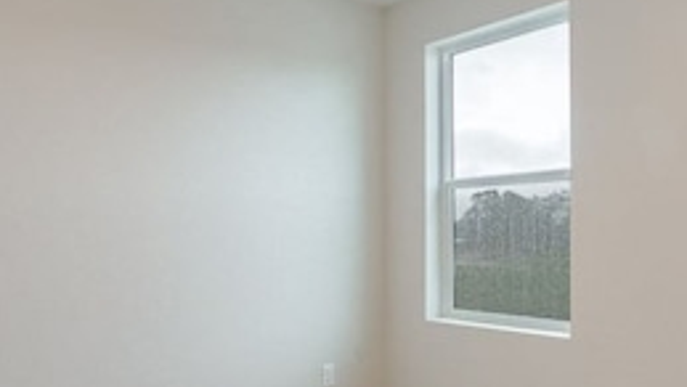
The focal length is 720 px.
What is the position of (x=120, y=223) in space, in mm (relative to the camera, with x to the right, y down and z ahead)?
(-972, 144, 3155)

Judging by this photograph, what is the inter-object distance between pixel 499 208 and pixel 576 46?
874 millimetres

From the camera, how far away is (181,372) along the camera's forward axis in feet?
10.7

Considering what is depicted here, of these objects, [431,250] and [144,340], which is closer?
[144,340]

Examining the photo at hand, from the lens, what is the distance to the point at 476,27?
366cm

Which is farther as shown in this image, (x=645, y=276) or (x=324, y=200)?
(x=324, y=200)

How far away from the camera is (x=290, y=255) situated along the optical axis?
370cm

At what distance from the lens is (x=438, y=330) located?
3749 millimetres

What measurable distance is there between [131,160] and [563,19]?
2.06 metres

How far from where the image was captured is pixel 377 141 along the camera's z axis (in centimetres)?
414

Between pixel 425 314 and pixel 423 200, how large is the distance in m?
0.62

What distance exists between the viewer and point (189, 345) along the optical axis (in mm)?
3311

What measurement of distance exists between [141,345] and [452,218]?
1.75 m

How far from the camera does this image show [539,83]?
11.4ft

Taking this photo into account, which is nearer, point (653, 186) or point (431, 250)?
point (653, 186)

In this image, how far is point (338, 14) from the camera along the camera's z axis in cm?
401

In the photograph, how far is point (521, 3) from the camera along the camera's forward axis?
344 centimetres

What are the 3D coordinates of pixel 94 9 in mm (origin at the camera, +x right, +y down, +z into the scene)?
(-1054, -766, 3155)

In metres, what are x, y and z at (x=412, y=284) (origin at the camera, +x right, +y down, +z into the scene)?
(0.39, 0.52, 3.94)

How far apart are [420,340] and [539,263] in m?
0.84

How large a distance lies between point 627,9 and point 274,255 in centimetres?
195
